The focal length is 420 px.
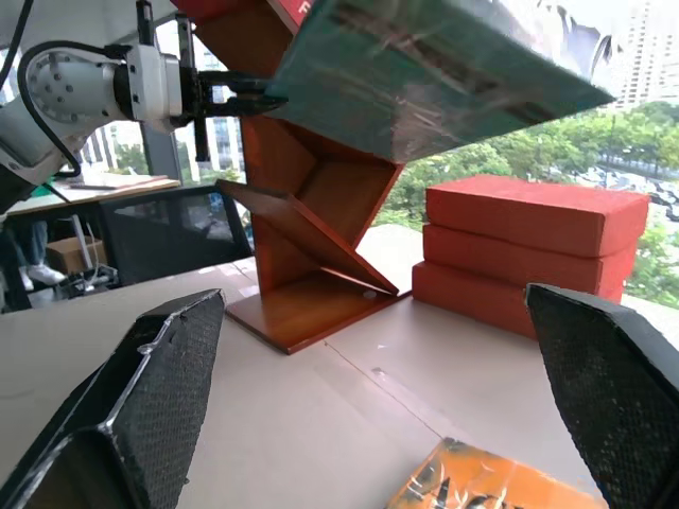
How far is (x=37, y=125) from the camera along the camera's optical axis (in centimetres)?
35.5

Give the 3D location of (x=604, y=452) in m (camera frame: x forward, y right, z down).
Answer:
(0.072, 0.047, 0.034)

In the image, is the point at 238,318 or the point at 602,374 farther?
the point at 238,318

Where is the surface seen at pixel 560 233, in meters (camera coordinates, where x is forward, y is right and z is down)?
(0.422, 0.230, -0.020)

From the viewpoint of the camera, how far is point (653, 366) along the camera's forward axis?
0.204ft

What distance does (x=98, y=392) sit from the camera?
62mm

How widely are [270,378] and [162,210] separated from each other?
2.599 feet

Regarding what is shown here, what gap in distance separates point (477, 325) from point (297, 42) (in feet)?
1.22

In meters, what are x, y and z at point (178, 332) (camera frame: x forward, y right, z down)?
(0.076, -0.028, 0.014)

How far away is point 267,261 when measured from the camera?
1.990 feet

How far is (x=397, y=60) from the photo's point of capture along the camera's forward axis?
0.28 m

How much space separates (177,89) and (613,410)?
1.198 feet

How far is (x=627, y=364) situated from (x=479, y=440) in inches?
11.87

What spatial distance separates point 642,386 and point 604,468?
0.02 m

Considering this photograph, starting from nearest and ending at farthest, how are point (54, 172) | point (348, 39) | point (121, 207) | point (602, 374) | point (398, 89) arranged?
point (602, 374), point (348, 39), point (398, 89), point (54, 172), point (121, 207)

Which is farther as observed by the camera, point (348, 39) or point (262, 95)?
point (262, 95)

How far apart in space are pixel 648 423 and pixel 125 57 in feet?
1.30

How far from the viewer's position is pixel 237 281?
0.71m

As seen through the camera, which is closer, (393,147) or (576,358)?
(576,358)

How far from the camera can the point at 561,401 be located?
0.281 ft

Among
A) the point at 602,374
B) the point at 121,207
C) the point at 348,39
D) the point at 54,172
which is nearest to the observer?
the point at 602,374

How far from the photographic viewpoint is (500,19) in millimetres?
230

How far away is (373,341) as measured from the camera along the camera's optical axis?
0.48 meters
